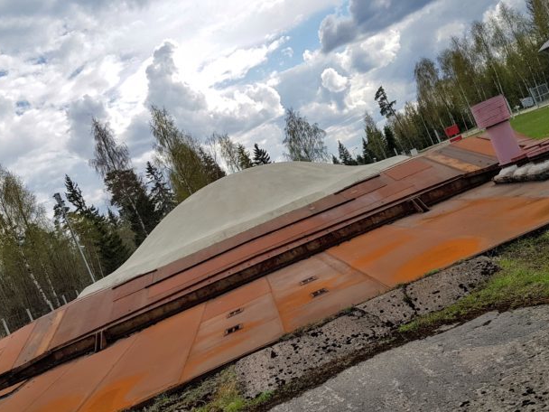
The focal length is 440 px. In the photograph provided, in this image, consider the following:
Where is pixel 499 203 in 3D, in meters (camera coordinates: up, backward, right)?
(0.02, -4.61, 2.30)

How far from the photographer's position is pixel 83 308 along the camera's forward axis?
6.21 metres

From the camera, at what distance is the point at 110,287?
6.90m

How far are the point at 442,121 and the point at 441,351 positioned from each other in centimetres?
5714

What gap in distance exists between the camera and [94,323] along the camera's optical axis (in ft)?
18.4

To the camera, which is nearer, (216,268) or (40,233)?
(216,268)

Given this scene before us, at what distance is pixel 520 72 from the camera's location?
4495 cm

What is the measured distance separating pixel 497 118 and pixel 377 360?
4.10 meters

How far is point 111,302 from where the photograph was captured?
20.0ft

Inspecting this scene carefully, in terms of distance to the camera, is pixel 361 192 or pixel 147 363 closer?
pixel 147 363

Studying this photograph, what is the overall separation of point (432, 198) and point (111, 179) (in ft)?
112

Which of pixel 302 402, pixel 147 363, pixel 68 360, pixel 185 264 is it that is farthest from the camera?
pixel 185 264

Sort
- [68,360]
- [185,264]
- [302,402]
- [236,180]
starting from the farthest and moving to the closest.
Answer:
[236,180], [185,264], [68,360], [302,402]

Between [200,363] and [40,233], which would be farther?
[40,233]

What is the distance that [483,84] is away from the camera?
47.7 m

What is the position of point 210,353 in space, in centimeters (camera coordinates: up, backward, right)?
(-117, -343, -51)

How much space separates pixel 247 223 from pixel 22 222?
25.6 metres

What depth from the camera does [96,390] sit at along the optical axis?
3559 millimetres

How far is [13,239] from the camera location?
2664 cm

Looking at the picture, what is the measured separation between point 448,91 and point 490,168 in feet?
156

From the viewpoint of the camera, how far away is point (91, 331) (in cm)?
544

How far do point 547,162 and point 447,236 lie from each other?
1.64 metres

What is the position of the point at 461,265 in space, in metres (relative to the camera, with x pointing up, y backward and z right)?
(-0.43, -3.25, 1.35)
